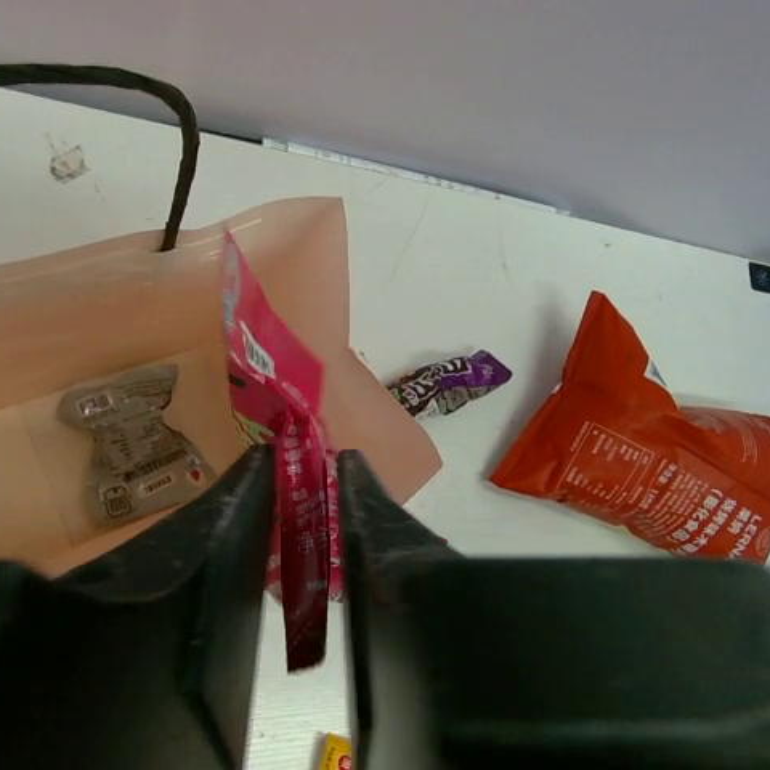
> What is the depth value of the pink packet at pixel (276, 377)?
I'd estimate 14.9 cm.
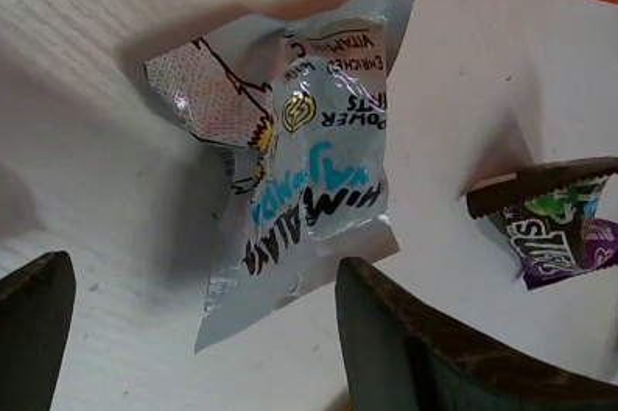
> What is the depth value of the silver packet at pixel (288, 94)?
I'd estimate 17.0 cm.
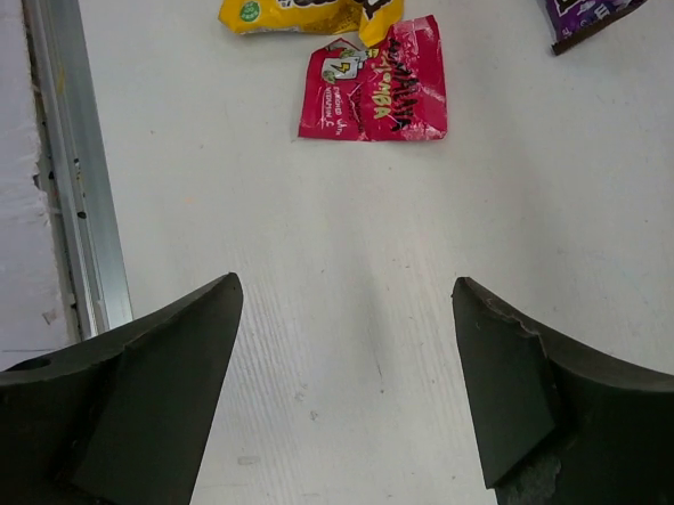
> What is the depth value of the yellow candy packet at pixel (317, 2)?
I'd estimate 30.0 cm.
